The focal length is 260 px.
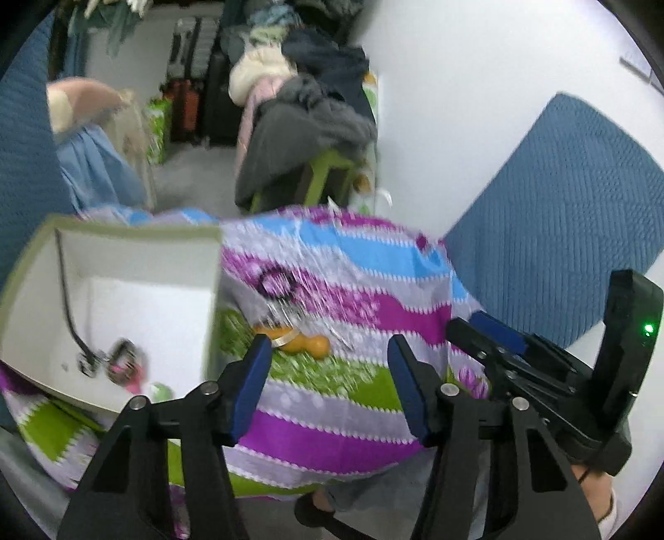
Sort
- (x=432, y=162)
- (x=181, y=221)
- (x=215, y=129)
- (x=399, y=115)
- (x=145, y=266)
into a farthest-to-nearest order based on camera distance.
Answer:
(x=215, y=129) > (x=399, y=115) > (x=432, y=162) > (x=181, y=221) > (x=145, y=266)

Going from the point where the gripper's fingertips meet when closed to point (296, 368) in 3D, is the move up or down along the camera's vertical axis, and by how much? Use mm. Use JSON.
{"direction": "down", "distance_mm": 69}

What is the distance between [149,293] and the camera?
0.261 m

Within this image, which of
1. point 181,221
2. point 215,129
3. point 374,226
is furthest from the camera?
point 215,129

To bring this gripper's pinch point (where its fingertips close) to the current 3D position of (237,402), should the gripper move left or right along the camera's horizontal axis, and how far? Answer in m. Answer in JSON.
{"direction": "left", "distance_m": 0.030}

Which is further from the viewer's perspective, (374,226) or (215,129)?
(215,129)

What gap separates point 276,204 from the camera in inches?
36.63

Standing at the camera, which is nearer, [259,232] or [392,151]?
[259,232]

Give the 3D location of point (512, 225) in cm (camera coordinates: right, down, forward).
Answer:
(34.1, -8.9, 37.9)

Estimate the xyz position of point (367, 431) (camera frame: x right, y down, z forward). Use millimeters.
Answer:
(42, 172, 238)

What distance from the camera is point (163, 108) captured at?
85.3cm

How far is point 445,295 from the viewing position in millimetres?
376

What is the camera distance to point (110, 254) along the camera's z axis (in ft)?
0.699

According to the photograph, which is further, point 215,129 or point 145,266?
point 215,129

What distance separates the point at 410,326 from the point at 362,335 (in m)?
0.077

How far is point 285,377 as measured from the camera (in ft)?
0.842

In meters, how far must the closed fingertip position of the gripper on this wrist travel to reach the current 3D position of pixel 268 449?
0.159

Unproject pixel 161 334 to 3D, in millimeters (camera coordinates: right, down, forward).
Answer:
(-189, 68, 238)

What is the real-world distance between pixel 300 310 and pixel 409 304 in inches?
7.39

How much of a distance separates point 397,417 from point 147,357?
0.295 metres

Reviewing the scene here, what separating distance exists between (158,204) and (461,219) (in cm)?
112.8

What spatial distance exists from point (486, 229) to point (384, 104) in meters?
0.701

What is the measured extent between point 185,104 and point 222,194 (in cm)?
71.1

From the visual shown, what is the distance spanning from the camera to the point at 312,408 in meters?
0.241

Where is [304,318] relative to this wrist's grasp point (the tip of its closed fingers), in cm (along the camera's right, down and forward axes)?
(-3.0, 2.1, 18.6)

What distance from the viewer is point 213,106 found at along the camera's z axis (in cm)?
109.4

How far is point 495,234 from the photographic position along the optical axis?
0.412 meters
